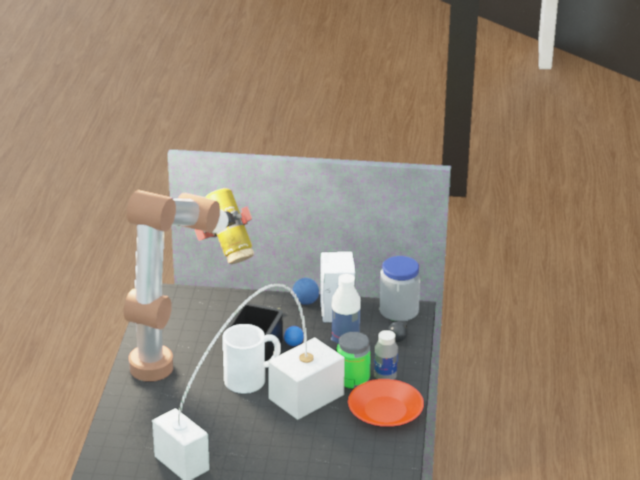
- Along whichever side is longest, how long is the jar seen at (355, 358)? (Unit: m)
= 0.11
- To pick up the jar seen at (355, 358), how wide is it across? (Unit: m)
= 0.05
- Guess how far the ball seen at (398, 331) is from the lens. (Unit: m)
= 3.16
